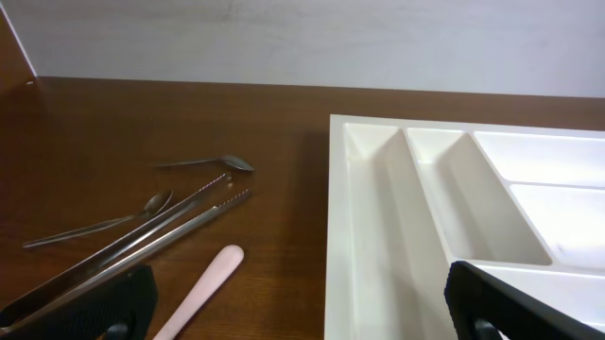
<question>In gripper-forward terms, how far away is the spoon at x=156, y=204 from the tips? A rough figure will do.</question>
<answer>About 21 cm along the axis.</answer>
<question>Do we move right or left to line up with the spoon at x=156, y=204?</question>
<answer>From what I can see, left.</answer>
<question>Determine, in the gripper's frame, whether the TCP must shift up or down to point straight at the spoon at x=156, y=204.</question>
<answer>The gripper should go down.</answer>
